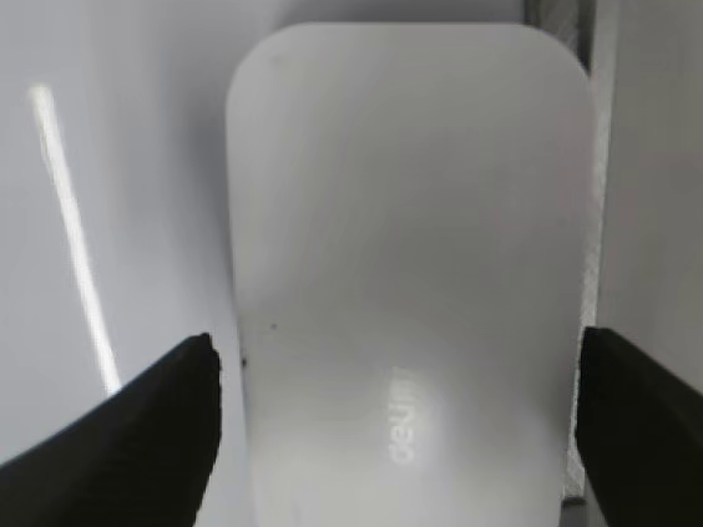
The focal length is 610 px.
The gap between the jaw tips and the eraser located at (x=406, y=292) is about 18 millimeters.
